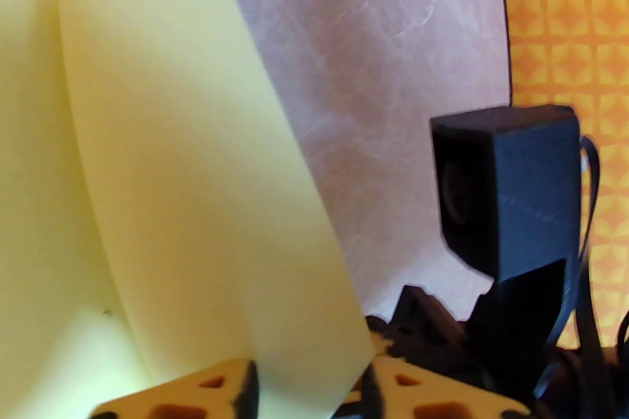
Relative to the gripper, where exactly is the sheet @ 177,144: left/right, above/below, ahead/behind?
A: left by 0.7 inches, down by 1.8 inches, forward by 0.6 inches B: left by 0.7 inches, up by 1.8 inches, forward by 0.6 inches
B
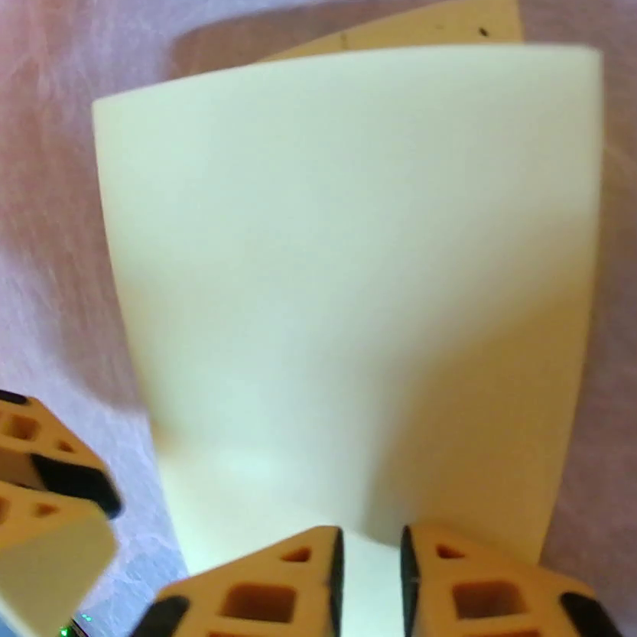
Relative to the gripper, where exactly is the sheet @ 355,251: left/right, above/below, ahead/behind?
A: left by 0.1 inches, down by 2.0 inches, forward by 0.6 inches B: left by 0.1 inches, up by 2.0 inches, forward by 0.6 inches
B
